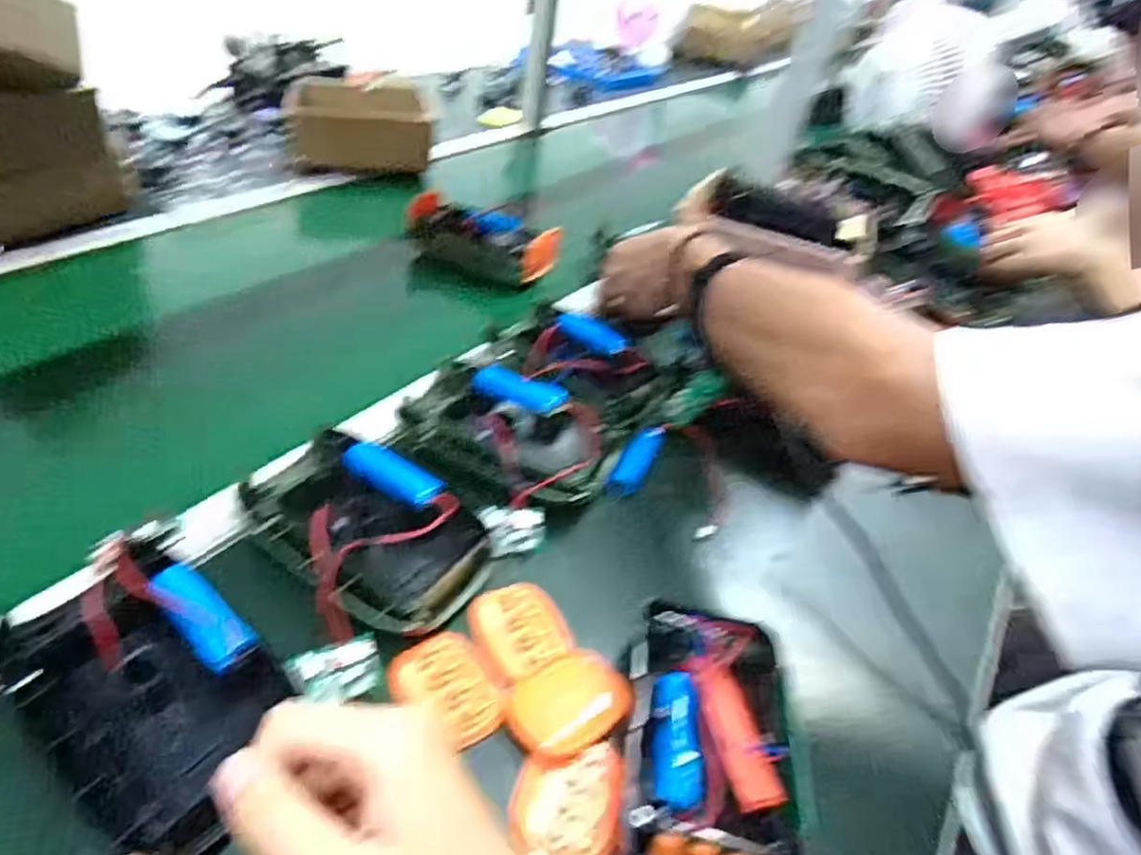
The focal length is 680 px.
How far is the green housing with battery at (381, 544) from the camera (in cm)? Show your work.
Edges: (242, 482), (439, 629)
Physical size ≈ 15.2 cm
Size in pixels = √((439 - 242)² + (629 - 482)²) = 246 px
Depth = focal length · physical size / size in pixels = 680 · 15.2 / 246 = 42.0 cm
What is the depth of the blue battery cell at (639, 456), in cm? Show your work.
Edges: (657, 426), (620, 494)
Physical size ≈ 5.8 cm
Size in pixels = √((657 - 620)² + (494 - 426)²) = 77 px
Depth = focal length · physical size / size in pixels = 680 · 5.8 / 77 = 51.2 cm
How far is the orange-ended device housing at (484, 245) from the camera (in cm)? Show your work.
Edges: (406, 221), (555, 264)
Physical size ≈ 17.9 cm
Size in pixels = √((555 - 406)² + (264 - 221)²) = 155 px
Depth = focal length · physical size / size in pixels = 680 · 17.9 / 155 = 78.5 cm
